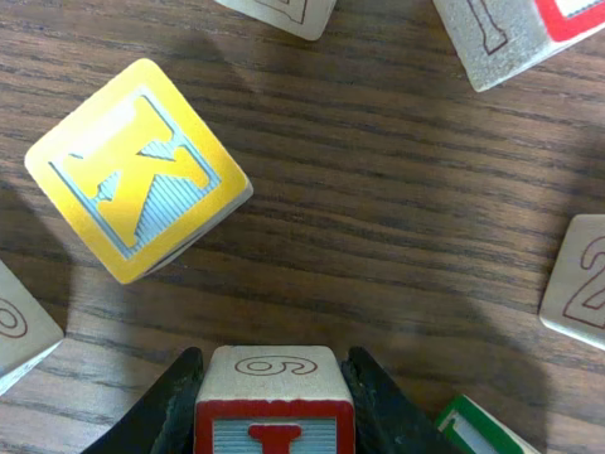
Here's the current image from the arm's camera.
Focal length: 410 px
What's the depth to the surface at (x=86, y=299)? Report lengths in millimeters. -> Estimated at 100 mm.
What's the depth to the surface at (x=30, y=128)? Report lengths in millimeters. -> Estimated at 98 mm.
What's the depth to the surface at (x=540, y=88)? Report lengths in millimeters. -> Estimated at 109 mm.
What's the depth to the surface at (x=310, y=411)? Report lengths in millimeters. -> Estimated at 74 mm.
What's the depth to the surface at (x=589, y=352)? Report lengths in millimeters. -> Estimated at 113 mm.
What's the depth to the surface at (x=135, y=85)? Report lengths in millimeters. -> Estimated at 70 mm.
